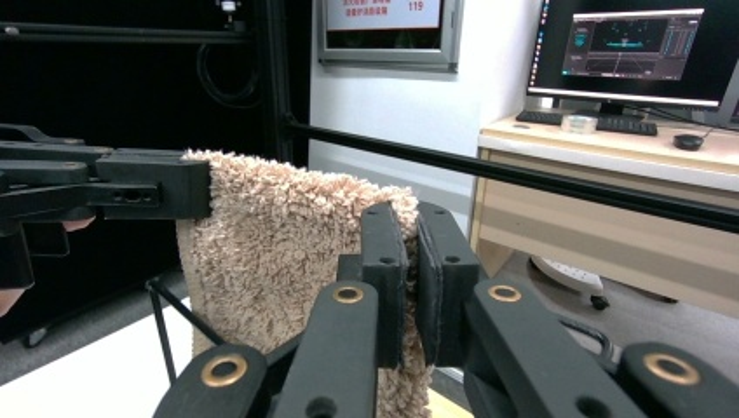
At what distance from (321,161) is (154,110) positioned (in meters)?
0.732

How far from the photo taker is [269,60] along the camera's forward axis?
1351mm

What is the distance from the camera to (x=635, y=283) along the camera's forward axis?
3.806ft

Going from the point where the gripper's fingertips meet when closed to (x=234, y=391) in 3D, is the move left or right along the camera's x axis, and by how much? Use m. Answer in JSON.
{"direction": "left", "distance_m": 0.027}

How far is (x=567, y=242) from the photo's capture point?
1.252m

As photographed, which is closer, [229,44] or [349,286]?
[349,286]

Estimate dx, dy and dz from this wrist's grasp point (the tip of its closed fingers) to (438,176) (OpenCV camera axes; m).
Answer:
(0.254, -0.127, 1.323)

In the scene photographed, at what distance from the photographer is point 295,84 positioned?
1.517 m

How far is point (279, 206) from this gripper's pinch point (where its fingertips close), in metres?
0.060

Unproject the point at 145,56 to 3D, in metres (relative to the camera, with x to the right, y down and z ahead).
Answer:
(-0.714, -0.487, 1.202)

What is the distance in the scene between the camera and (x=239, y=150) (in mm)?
1556

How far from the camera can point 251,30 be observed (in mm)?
1350

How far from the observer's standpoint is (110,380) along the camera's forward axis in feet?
1.494

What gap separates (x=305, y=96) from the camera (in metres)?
1.581

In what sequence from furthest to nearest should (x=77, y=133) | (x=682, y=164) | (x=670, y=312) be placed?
(x=670, y=312) > (x=77, y=133) > (x=682, y=164)

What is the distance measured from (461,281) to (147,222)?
1.704 meters

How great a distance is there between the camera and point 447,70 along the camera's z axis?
1.279 metres

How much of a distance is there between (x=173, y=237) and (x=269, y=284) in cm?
166.5

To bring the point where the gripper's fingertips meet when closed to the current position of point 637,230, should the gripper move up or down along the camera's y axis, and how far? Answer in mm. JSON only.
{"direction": "down", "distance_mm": 59}

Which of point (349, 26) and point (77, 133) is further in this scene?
point (349, 26)

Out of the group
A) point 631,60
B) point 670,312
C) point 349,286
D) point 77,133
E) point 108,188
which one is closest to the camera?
point 349,286

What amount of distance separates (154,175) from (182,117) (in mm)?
1366

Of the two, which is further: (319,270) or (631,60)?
(631,60)

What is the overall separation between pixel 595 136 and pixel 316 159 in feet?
3.762

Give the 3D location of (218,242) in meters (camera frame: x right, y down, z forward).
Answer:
(-0.064, 0.015, 0.162)

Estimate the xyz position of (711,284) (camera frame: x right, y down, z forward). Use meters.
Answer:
(0.947, 0.211, 1.039)

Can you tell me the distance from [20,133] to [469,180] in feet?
4.285
